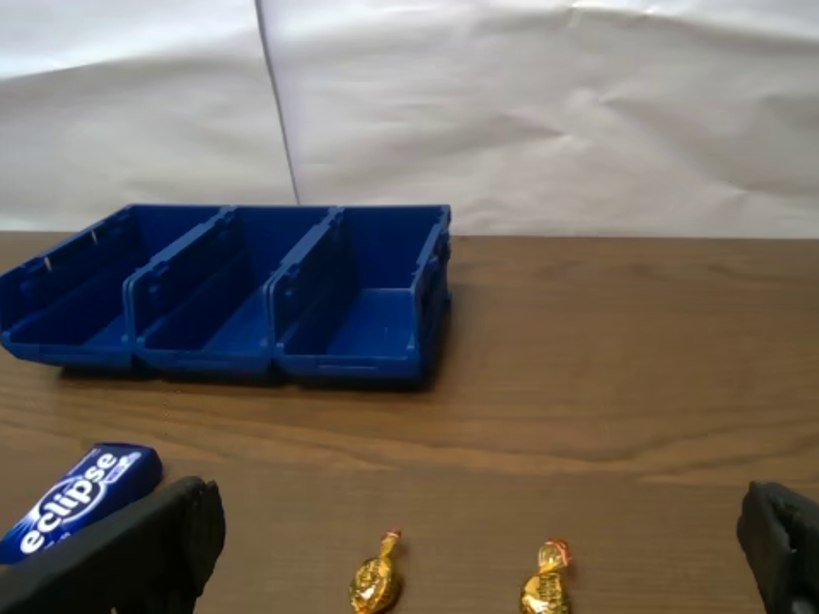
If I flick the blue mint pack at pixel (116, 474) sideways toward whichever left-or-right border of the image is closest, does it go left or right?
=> left
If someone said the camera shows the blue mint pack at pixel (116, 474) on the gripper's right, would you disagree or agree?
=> disagree
